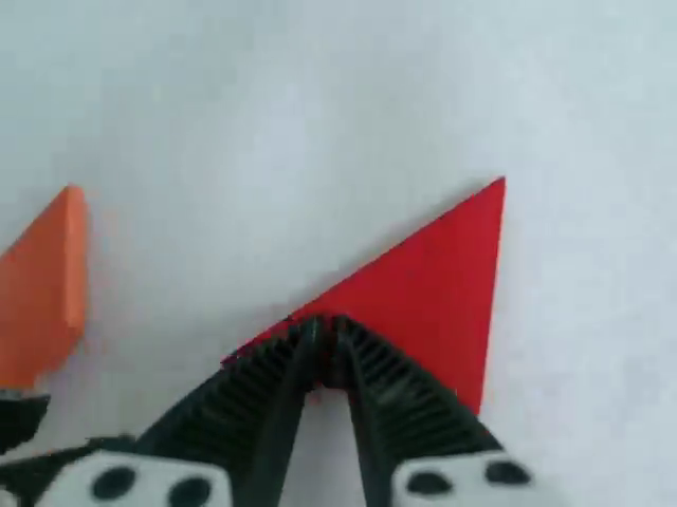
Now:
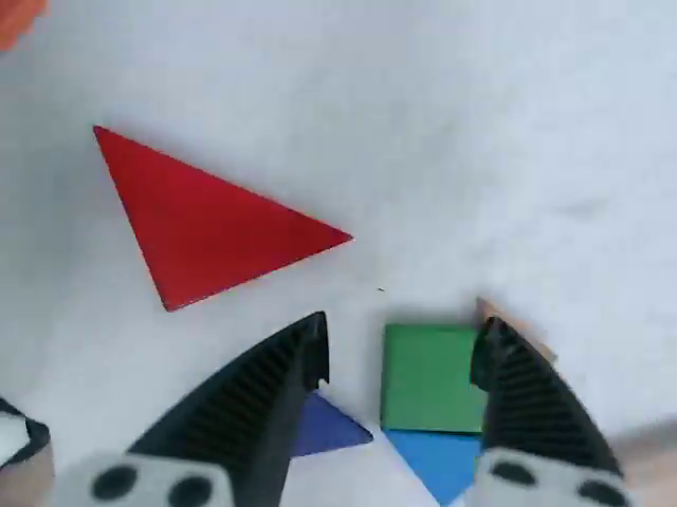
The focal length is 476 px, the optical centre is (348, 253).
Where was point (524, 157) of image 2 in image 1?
out of view
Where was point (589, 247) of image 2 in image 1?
out of view
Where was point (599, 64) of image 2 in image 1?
out of view
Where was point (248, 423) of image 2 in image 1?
on the gripper
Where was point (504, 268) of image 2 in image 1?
out of view
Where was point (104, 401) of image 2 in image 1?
out of view
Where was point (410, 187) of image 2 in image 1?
out of view
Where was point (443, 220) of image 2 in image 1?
out of view
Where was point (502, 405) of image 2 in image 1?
on the gripper
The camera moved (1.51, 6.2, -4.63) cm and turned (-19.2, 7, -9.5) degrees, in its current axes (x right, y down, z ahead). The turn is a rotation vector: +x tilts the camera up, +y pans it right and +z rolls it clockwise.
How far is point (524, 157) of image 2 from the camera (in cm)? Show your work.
Match in image 1: out of view, so can't triangulate
Depth ≈ 17.5 cm
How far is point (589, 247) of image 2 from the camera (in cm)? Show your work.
Match in image 1: out of view, so can't triangulate
Depth ≈ 18.0 cm
